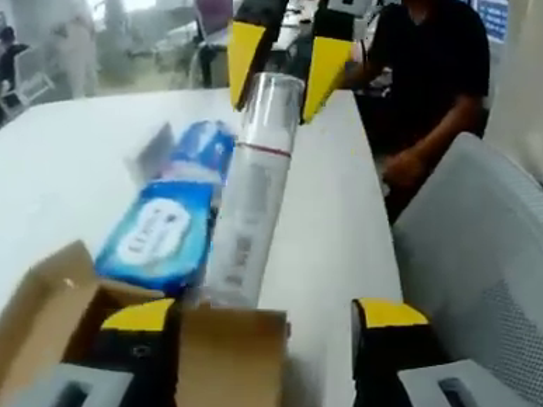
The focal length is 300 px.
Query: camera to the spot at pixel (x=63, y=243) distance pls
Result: Looks like 35.2 cm.
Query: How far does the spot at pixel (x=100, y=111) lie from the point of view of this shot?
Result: That's 71.7 cm.
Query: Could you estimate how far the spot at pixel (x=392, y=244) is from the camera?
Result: Approximately 34.7 cm.
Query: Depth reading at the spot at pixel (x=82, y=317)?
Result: That's 18.3 cm.
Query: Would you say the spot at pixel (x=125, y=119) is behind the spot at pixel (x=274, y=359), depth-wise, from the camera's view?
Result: Yes.
